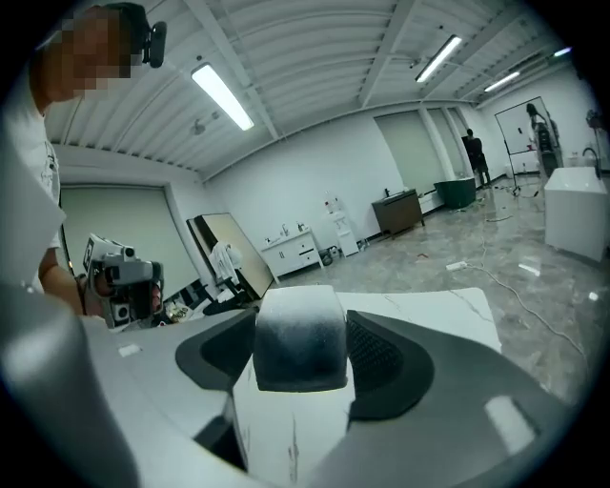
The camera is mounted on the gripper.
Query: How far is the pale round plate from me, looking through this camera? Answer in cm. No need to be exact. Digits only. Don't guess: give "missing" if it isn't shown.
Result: missing
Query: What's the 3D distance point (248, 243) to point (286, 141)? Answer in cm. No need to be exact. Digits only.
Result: 252
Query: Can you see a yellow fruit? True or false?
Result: False.
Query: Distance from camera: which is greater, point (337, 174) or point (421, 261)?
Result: point (337, 174)
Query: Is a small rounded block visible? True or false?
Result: True.
